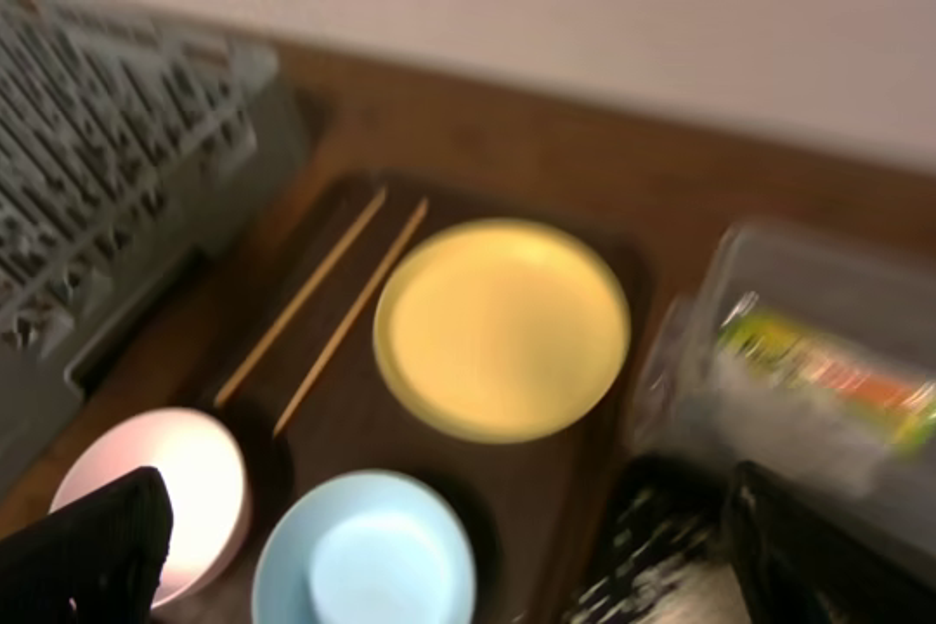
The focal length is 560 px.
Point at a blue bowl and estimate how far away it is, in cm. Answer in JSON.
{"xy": [364, 560], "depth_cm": 34.0}
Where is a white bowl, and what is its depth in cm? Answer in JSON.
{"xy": [172, 441], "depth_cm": 37.1}
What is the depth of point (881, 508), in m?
0.323
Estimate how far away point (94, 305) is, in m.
0.412
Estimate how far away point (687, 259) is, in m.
0.465
